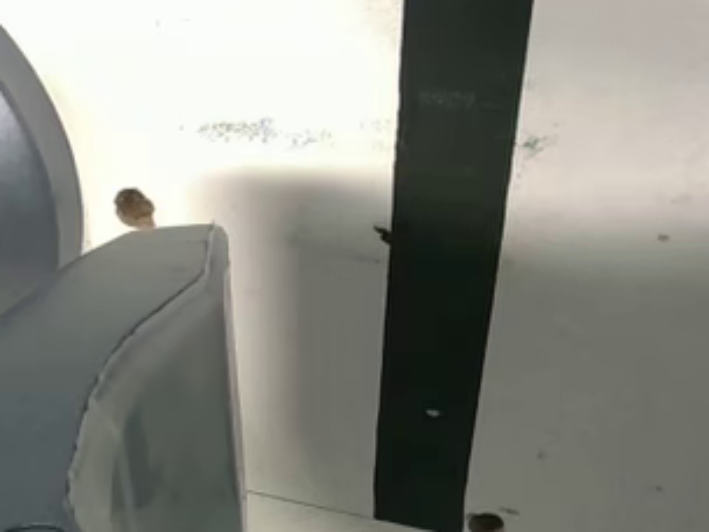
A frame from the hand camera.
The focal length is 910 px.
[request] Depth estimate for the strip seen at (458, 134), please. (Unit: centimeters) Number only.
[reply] 16.2
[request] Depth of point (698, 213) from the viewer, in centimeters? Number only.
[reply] 16.1
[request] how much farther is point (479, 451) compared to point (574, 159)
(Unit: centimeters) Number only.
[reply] 3.5
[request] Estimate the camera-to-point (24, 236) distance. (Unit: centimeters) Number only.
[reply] 17.7
